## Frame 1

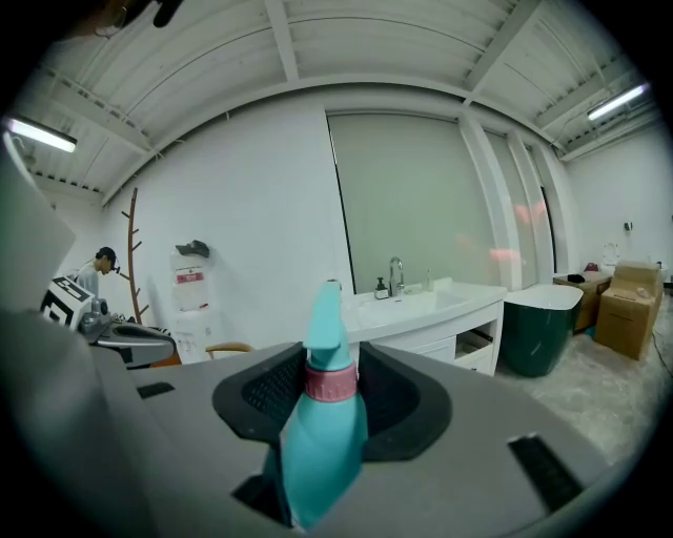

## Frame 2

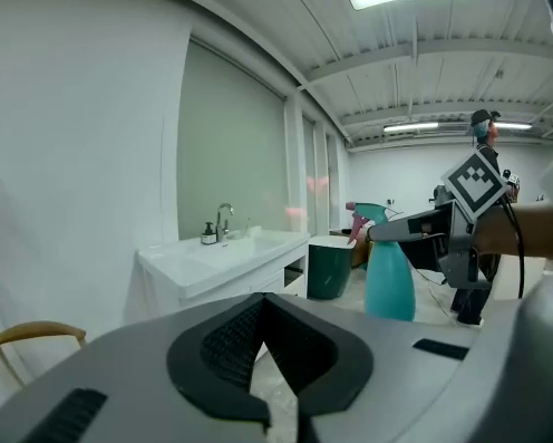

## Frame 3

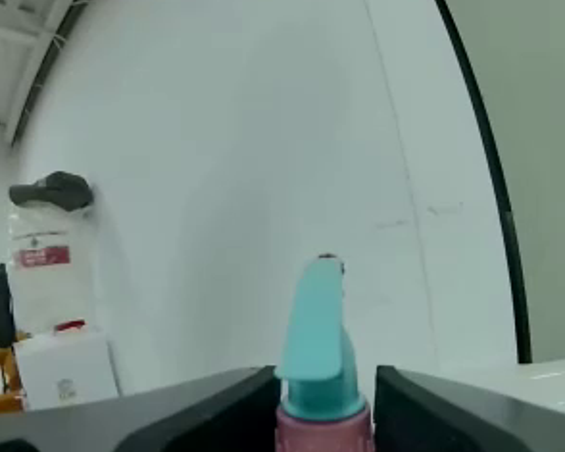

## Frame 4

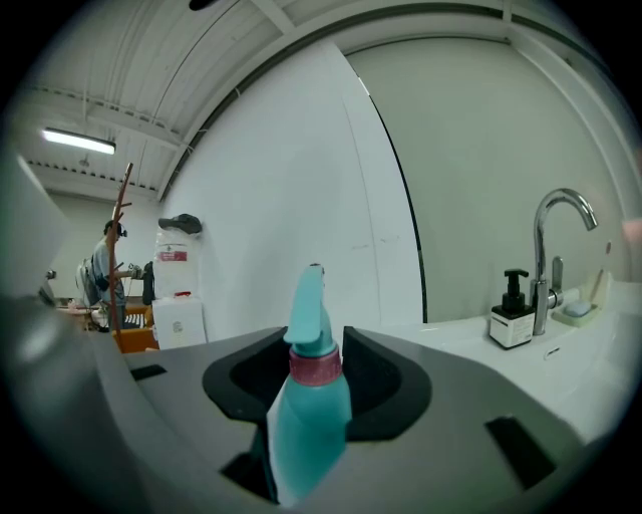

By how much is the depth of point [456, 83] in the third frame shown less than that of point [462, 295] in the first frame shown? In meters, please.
0.449 meters
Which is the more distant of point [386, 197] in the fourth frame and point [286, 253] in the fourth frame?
point [286, 253] in the fourth frame
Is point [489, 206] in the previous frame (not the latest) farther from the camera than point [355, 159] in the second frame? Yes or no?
no
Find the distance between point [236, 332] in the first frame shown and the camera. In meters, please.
around 1.062 meters
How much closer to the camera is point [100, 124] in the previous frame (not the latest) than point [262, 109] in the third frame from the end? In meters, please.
0.808 meters
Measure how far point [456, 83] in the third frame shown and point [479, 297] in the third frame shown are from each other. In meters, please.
around 0.259 meters
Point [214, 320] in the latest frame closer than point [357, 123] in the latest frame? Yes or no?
no
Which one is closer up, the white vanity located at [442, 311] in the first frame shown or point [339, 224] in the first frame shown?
the white vanity located at [442, 311] in the first frame shown
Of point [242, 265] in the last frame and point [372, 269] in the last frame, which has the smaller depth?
point [372, 269] in the last frame
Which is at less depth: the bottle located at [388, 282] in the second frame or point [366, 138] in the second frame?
the bottle located at [388, 282] in the second frame
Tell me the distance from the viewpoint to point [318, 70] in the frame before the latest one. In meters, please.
around 0.408 meters
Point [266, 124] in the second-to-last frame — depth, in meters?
around 0.465 meters
